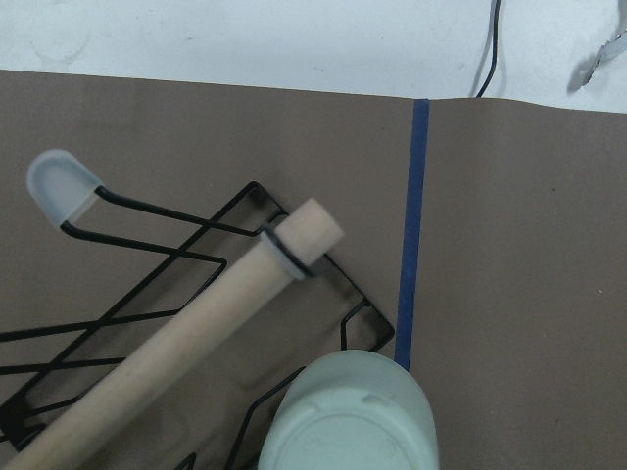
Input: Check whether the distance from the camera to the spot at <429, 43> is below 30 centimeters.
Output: No
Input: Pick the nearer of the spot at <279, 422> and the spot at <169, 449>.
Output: spot at <279, 422>
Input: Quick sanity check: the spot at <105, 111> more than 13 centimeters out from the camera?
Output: Yes
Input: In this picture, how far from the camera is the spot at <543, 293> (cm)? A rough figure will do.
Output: 29
